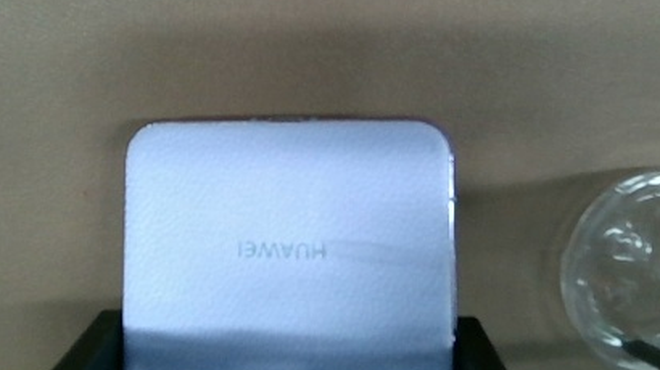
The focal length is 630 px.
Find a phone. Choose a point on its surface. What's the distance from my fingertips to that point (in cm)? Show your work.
Where the fingertips would meet: pixel (296, 337), depth ≈ 16.4 cm
Phone: pixel (288, 288), depth ≈ 13.6 cm
Ahead = object depth − fingertip depth = 13.6 − 16.4 = -2.8 cm
Right of the fingertips ≈ 0.0 cm
Down from the fingertips ≈ -2.1 cm
Total distance = √(ahead² + right² + down²) = √((-2.8)² + 0.0² + (-2.1)²) = 3.5 cm
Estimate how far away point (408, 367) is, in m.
0.13
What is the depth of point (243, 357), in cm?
13.4
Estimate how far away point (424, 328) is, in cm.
13.3
